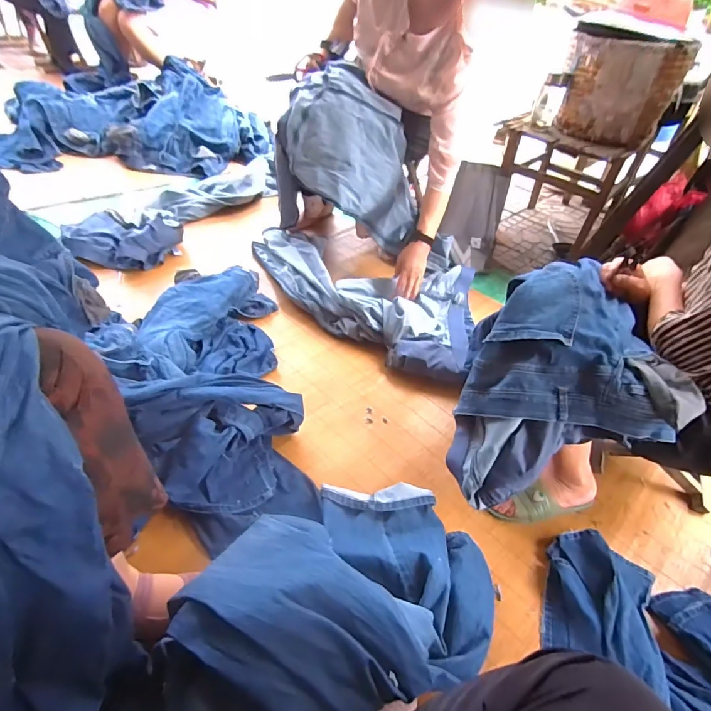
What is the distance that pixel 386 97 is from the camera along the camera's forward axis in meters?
1.294

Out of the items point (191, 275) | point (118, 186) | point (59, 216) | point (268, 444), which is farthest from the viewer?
point (118, 186)

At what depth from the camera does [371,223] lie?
1412 millimetres

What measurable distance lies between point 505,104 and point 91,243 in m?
1.363

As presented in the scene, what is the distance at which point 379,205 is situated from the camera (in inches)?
53.51

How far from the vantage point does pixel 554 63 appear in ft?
4.574

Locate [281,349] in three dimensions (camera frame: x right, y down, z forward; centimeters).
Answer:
(-18.9, -1.2, 113.8)

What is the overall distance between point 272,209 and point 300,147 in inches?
20.16

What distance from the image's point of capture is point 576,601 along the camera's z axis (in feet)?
2.185

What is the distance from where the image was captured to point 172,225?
4.681ft

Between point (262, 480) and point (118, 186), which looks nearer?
point (262, 480)

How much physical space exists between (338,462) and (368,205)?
80.6 cm

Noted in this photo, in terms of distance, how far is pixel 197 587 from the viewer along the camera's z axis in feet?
1.808

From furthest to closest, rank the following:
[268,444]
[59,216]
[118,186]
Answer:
[118,186] → [59,216] → [268,444]

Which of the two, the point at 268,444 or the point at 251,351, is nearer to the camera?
the point at 268,444

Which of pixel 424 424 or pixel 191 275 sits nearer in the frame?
pixel 424 424

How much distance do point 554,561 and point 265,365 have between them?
0.747 m

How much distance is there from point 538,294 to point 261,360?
0.668 meters

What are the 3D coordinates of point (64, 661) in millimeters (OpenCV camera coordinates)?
(-336, 357, 489)

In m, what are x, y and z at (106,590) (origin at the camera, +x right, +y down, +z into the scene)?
(-0.299, 0.285, 0.511)

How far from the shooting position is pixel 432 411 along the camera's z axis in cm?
101.6

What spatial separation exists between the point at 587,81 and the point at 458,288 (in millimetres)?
676

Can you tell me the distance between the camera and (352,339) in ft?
3.879
